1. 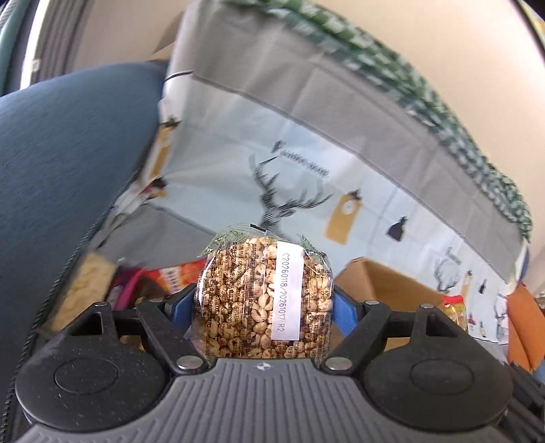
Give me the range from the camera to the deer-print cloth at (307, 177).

That's 50 centimeters.

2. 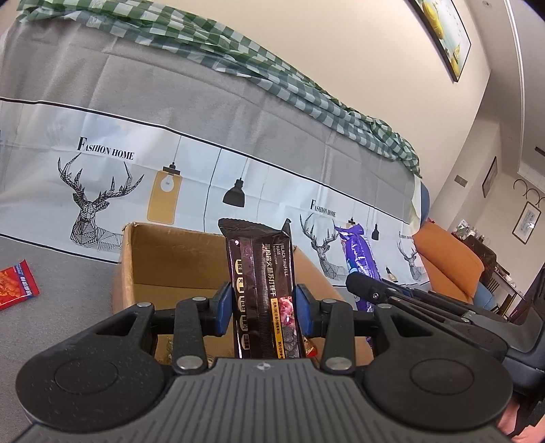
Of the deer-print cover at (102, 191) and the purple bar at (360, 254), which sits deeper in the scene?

The more distant is the deer-print cover.

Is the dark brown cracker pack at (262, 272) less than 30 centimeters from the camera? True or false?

True

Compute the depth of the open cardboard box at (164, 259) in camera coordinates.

The open cardboard box at (164, 259) sits about 32 centimeters away.

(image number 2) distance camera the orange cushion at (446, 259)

The orange cushion at (446, 259) sits about 105 centimeters away.

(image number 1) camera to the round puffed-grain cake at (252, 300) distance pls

Its depth is about 12 centimeters.

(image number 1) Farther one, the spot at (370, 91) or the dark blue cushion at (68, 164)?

Looks like the spot at (370, 91).

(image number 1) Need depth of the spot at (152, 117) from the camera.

The camera is 32 centimeters from the spot at (152, 117).

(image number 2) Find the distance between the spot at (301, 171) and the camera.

Depth: 69 centimeters.

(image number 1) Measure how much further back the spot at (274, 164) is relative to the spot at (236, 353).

By about 37 centimeters.

